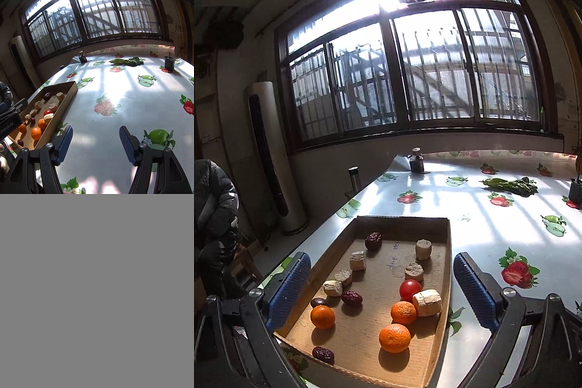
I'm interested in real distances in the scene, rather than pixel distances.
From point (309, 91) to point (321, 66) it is 0.31 meters.
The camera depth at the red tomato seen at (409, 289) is 0.21 meters.
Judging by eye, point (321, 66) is 1.44 meters from the camera.
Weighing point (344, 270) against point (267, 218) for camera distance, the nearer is point (344, 270).
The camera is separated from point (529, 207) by 0.37 meters.
